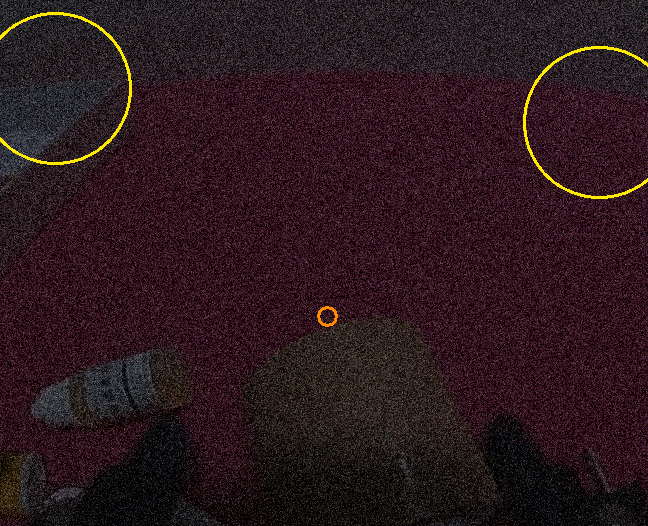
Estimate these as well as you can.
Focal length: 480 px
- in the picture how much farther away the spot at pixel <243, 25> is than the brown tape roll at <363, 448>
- 21.6 cm
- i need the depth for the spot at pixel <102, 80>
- 27.1 cm
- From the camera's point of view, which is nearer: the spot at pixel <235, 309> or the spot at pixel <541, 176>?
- the spot at pixel <235, 309>
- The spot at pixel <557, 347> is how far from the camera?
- 14.5 cm
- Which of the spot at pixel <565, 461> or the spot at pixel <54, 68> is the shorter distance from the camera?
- the spot at pixel <565, 461>
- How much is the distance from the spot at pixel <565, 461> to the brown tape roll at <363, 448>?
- 7.5 cm
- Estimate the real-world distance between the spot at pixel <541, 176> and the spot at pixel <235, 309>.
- 15.3 cm
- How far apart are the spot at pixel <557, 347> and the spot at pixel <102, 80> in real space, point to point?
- 29.7 cm
